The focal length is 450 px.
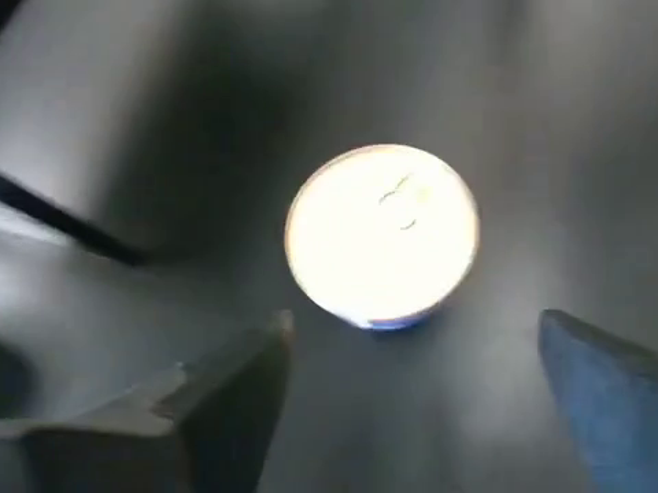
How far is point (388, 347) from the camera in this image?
22.5 centimetres

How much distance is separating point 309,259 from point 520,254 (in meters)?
0.11

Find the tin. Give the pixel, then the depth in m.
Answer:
(383, 237), 0.200 m

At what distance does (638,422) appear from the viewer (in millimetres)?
66

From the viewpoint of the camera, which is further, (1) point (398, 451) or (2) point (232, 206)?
(2) point (232, 206)

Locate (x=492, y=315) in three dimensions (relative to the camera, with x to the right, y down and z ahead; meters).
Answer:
(0.084, 0.036, 0.220)

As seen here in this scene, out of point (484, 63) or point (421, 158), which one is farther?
point (484, 63)

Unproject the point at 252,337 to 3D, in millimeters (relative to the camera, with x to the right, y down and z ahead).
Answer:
(-15, 18, 89)

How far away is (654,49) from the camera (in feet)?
0.83

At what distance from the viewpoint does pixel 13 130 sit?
0.32 metres

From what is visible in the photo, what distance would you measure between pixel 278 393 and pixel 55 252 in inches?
9.51

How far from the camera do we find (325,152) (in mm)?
272

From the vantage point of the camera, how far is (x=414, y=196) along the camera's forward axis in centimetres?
20.5

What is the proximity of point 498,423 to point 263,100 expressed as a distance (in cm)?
23.5

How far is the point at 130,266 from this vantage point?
0.27m

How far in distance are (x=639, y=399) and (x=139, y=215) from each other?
0.898 feet

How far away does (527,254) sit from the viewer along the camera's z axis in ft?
0.75

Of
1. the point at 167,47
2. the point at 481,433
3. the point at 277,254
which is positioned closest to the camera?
the point at 481,433
